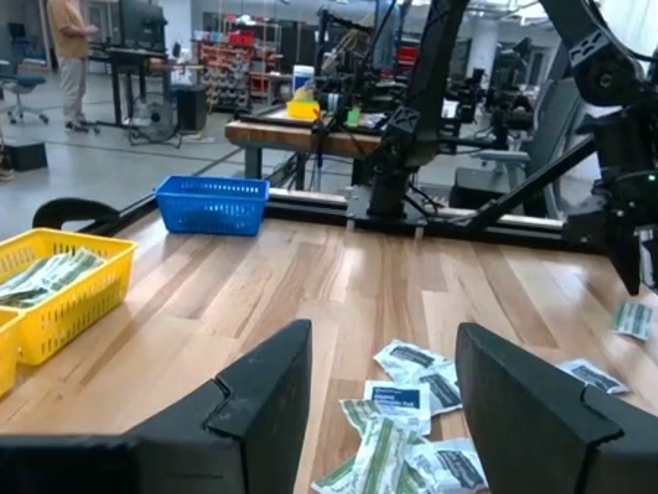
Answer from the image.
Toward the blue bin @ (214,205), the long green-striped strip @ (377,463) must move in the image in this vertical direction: up.
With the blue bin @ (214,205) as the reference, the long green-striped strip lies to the right in the picture.
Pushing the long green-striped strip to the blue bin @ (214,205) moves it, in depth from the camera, farther
